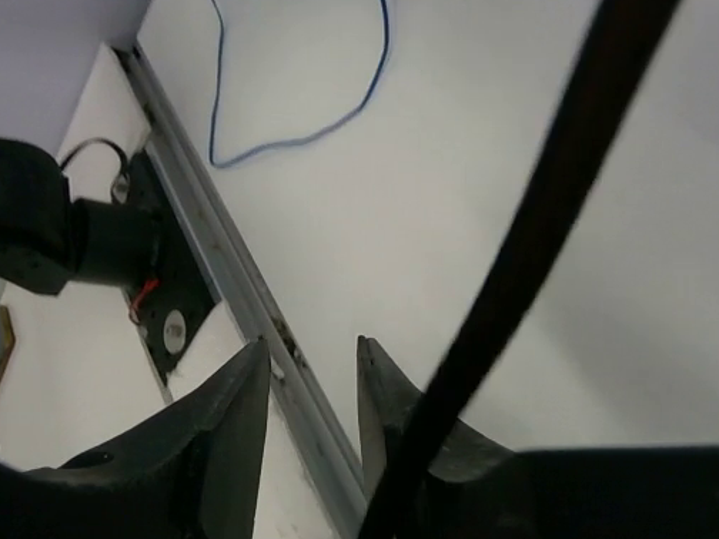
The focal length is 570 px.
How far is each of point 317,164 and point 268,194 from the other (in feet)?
0.151

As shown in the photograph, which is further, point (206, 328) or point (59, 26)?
point (59, 26)

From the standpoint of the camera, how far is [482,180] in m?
0.234

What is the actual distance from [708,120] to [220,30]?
0.335 metres

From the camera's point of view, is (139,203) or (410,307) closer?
(410,307)

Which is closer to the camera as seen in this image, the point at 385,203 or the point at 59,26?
the point at 385,203

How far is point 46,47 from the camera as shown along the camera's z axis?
56.1 centimetres

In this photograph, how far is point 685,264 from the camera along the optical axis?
0.583ft

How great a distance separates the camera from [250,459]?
11.4cm

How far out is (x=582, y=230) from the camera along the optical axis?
203 mm

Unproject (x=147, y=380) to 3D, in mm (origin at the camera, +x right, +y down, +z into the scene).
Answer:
(-165, 86, 427)

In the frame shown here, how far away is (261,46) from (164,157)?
13.4 cm

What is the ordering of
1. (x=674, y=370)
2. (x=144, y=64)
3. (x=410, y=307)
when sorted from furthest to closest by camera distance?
(x=144, y=64)
(x=410, y=307)
(x=674, y=370)

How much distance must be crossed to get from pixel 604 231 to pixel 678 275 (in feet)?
0.092

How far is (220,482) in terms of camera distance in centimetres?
8.6

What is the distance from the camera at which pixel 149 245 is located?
1.338ft

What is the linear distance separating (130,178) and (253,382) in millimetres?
412

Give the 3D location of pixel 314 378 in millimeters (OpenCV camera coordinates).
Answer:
(-24, 57, 292)

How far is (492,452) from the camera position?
0.074 meters

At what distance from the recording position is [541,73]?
0.727ft

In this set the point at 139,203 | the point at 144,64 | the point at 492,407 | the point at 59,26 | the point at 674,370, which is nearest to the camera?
the point at 674,370

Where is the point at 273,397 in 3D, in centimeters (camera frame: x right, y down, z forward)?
(-4.9, 7.2, 31.3)

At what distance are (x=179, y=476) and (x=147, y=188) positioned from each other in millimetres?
420
